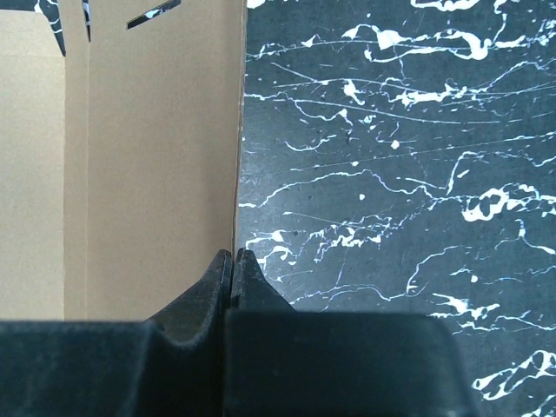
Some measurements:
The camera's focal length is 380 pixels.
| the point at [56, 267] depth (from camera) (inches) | 10.3 |
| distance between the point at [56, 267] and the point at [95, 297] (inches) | 1.4 |
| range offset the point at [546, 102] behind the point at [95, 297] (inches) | 2.1 |
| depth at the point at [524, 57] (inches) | 12.5 |
